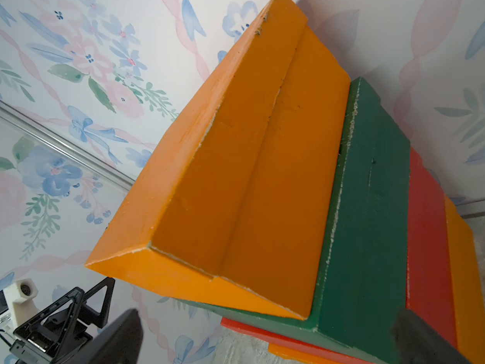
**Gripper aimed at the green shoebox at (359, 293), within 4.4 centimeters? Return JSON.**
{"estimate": false}

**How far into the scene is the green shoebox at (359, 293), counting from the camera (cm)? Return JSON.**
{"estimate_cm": 20.6}

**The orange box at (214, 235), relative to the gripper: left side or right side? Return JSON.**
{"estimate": "left"}

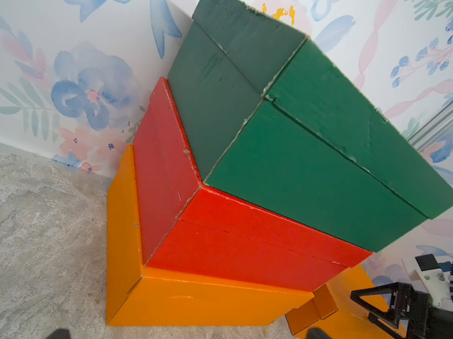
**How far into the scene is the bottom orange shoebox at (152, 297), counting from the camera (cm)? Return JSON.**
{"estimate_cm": 29.4}

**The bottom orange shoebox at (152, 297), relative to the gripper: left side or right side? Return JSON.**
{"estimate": "left"}

